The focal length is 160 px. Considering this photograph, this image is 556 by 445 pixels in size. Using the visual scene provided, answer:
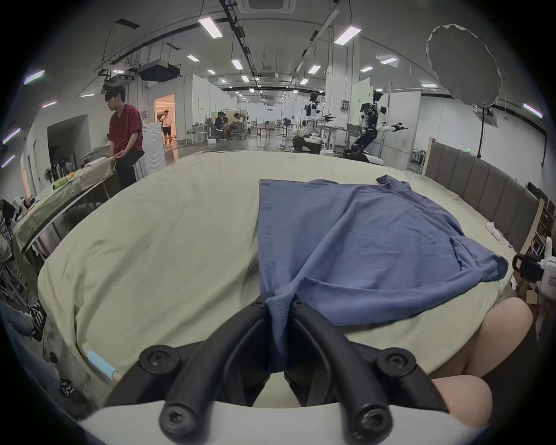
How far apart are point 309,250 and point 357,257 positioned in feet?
0.227

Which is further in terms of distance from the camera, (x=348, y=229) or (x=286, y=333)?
(x=348, y=229)

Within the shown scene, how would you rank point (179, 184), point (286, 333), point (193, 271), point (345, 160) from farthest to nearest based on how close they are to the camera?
1. point (345, 160)
2. point (179, 184)
3. point (193, 271)
4. point (286, 333)

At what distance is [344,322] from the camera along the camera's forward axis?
0.411ft

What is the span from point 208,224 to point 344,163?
86.6 centimetres

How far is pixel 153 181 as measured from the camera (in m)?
0.513

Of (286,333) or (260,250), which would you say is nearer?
(286,333)

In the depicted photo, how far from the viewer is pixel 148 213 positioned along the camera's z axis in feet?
1.001

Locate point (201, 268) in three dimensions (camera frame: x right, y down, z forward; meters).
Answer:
(-0.101, 0.060, 0.196)

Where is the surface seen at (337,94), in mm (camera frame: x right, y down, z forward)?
(2166, -4697, 4530)

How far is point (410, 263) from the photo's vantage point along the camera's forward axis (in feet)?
0.603

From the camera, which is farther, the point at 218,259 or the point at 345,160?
the point at 345,160

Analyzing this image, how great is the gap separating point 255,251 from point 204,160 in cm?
74.0

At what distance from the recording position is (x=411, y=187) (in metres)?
0.629

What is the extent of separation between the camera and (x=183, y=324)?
129 millimetres

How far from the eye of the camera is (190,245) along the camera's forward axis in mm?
232

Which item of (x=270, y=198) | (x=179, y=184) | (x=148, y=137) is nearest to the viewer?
(x=270, y=198)

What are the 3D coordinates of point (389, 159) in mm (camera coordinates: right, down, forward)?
(2330, -1329, 2749)

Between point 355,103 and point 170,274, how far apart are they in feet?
16.538

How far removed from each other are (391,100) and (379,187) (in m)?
3.644

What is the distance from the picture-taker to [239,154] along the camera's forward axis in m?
0.891

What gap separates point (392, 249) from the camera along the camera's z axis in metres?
0.211

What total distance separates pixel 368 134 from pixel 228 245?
2.987 meters
